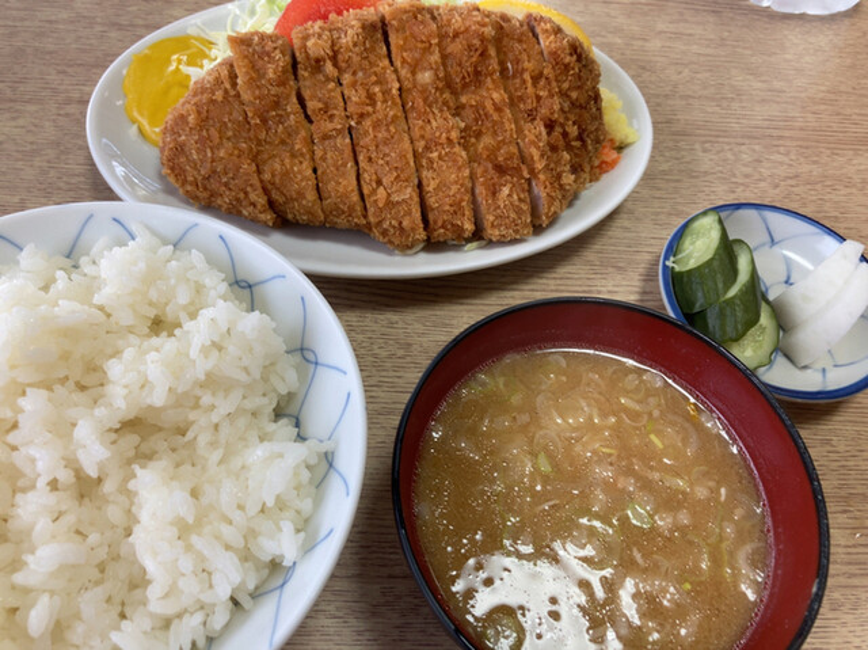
The camera's distance to the sliced pork cutlet at column 377, row 129 comes out to 31.4 centimeters.
The actual length of the white daikon pickle at column 817, row 285 is close to 4.6 centimeters.
